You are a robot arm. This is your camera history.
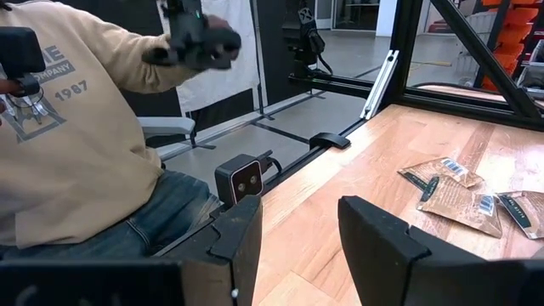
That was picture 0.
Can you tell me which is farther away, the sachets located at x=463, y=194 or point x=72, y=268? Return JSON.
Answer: {"answer": "sachets located at x=463, y=194"}
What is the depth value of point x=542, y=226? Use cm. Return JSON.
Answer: {"answer_cm": 25.4}
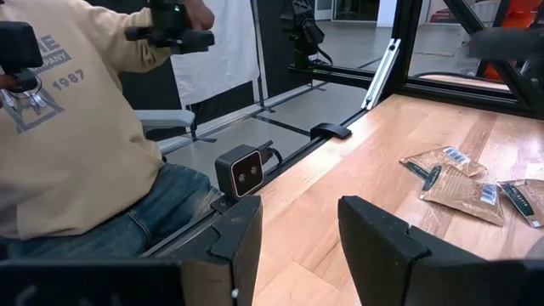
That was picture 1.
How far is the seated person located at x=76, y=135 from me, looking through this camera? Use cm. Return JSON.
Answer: {"answer_cm": 56.0}
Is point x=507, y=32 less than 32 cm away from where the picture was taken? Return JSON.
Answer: {"answer": true}
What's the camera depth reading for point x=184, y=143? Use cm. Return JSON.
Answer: {"answer_cm": 215.9}
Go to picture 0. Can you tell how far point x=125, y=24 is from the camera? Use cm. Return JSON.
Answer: {"answer_cm": 160.5}
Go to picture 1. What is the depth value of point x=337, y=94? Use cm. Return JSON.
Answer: {"answer_cm": 285.1}
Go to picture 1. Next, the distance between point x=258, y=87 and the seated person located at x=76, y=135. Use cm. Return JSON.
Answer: {"answer_cm": 213.6}
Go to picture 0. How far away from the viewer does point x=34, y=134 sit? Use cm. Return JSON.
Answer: {"answer_cm": 51.3}
